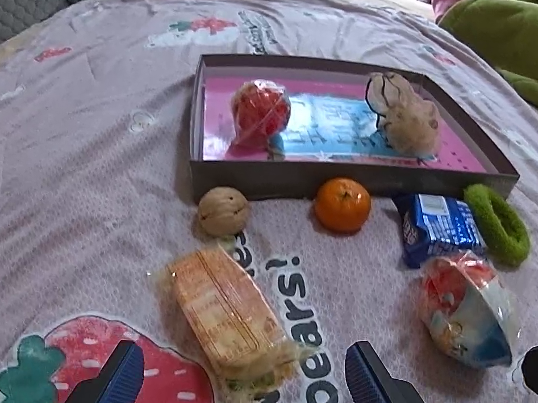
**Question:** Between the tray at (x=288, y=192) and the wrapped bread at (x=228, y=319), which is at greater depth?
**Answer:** I think the tray.

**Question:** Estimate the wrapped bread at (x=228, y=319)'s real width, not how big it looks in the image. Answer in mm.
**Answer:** Best guess: 39 millimeters.

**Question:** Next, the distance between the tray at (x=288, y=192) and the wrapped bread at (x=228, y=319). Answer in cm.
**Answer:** Estimated: 12.4 centimeters.

